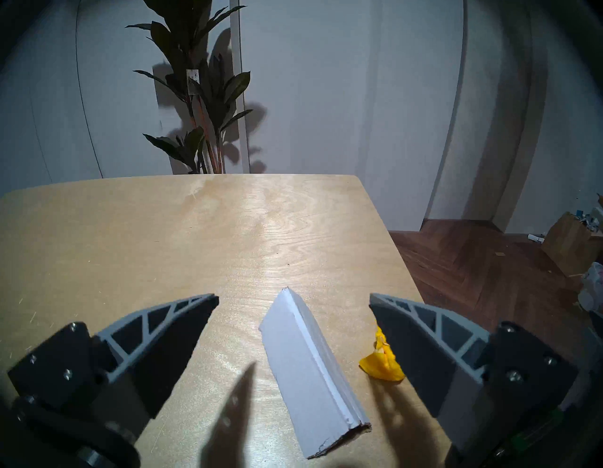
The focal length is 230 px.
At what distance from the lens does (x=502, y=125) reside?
1390 mm

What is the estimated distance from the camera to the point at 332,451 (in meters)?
0.118

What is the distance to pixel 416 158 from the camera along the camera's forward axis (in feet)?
4.560

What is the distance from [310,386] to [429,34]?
5.338 feet

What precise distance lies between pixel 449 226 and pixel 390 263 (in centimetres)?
184.1

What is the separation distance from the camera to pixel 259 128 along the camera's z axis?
1514 mm

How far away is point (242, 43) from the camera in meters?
1.236

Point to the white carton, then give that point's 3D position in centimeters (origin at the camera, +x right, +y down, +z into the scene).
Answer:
(310, 375), at (0.8, 8.0, 12.2)

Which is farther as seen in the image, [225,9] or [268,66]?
[268,66]

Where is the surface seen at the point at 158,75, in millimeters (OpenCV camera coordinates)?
(-808, -920, 1176)

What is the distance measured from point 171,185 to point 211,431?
0.462 meters

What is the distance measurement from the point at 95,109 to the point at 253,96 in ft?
4.057

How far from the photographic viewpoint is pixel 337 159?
63.16 inches

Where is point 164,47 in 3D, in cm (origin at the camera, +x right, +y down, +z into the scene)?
(-62.0, -86.5, 89.8)

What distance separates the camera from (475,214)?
1.791 meters

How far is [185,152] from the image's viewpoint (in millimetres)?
1181

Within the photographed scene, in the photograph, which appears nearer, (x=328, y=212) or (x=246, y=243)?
(x=246, y=243)
